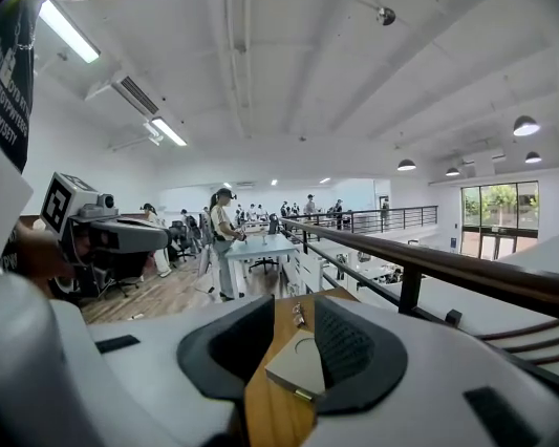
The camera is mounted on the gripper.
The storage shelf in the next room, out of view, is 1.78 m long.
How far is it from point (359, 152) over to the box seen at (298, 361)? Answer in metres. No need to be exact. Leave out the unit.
5.9
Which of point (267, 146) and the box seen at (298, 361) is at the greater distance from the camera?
point (267, 146)
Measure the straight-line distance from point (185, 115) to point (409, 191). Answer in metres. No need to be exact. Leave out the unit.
7.8
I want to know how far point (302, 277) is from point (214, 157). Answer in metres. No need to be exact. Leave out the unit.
4.5
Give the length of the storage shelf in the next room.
The storage shelf in the next room is 1.78 m long.
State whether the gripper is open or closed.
It is open.
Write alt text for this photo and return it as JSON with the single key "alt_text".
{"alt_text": "Fisheye view from a gripper in a busy white-walled workspace, with a pale boxy object on a wooden surface between its dark fingers and people working near a railing behind."}
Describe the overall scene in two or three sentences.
A wide-angle view shows a bright, open indoor workspace with white walls and ceiling, where several people stand or sit around desks and chairs. A dark railing runs along the right side, overlooking a lower area with hanging lamps and a large window. In the foreground, two dark gripper fingers sit around a pale, flat, box-like object on a wooden surface.
